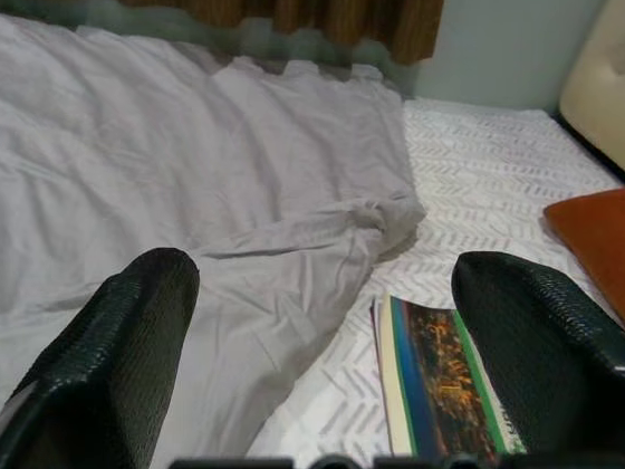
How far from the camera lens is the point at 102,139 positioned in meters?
0.684

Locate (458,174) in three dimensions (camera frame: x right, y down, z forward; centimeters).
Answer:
(26.1, -10.6, 81.6)

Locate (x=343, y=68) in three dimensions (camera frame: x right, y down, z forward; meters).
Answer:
(0.072, -0.385, 1.051)

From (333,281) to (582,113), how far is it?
818 mm

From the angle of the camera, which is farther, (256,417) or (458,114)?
(458,114)

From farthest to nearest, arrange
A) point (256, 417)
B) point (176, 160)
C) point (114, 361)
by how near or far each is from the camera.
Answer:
1. point (176, 160)
2. point (256, 417)
3. point (114, 361)

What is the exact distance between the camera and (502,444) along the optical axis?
40.6 cm

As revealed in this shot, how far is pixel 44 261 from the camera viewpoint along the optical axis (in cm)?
46.5

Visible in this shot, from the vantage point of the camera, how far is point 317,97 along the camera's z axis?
3.067ft

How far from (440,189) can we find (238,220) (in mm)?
366

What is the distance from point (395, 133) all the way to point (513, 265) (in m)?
0.821

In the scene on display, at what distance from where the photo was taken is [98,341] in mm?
63

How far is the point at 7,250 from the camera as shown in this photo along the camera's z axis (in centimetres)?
46.8

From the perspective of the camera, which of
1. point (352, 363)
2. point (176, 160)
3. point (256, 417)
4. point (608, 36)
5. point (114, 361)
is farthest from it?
point (608, 36)

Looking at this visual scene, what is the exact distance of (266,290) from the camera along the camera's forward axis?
16.65 inches

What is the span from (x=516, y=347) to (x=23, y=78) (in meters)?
0.939

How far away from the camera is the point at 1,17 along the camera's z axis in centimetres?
92.5

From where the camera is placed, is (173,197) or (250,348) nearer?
(250,348)

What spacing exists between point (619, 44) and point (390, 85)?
44.8 cm

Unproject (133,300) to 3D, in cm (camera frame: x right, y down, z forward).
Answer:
(-2.9, 1.1, 7.2)

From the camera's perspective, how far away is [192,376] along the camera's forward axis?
34.8 cm

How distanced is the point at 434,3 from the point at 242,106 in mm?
446

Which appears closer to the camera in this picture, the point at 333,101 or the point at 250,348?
the point at 250,348
